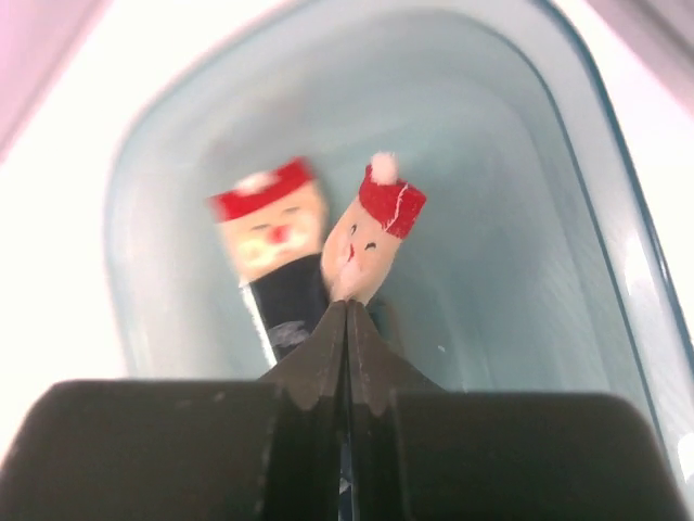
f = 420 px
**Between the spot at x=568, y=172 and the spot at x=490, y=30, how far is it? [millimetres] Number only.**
80

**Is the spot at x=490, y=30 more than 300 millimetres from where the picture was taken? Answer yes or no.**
no

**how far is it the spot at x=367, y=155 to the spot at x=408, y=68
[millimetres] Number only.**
51

